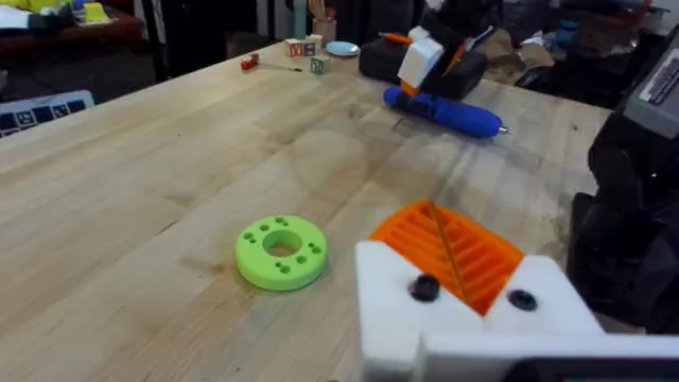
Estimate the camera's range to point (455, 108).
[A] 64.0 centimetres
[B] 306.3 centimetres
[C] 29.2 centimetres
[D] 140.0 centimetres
A
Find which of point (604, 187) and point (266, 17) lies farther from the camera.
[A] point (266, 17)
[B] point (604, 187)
A
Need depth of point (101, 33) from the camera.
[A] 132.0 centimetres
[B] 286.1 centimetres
A
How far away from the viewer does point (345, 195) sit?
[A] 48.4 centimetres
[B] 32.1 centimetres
A
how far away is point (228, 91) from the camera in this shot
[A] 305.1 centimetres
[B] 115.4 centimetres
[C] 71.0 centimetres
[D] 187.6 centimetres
C
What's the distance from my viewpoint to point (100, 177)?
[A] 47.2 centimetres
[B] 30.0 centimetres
A
